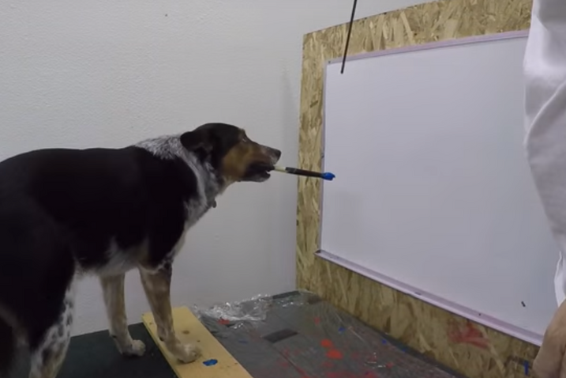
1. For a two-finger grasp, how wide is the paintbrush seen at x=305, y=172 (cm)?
1.4 cm
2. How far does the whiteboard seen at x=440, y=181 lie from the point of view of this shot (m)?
1.157 m
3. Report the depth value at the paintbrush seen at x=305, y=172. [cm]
141.8 cm
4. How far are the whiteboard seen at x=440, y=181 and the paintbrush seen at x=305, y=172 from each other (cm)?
38.5 cm
